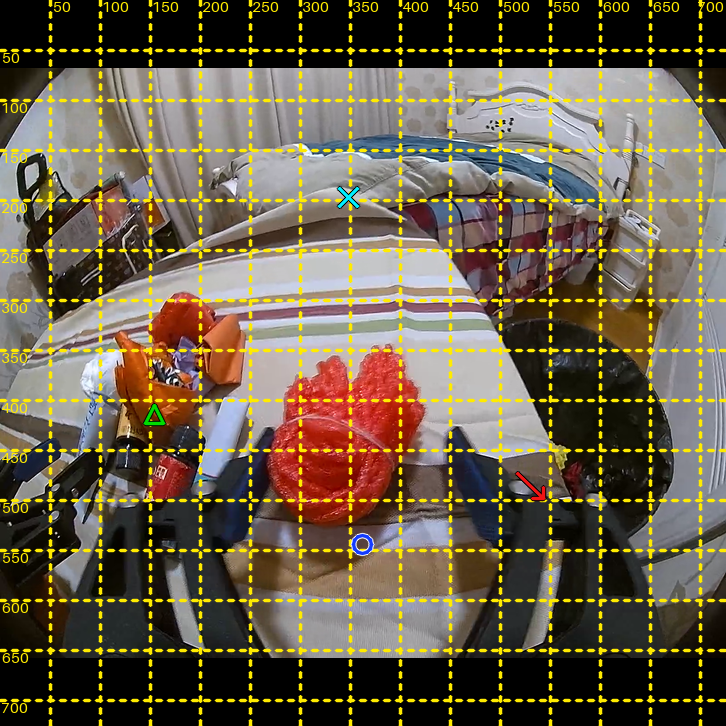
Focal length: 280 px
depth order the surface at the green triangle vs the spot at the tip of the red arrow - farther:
surface at the green triangle
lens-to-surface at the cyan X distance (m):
0.286
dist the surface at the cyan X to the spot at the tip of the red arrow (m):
0.328
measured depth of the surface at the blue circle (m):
0.101
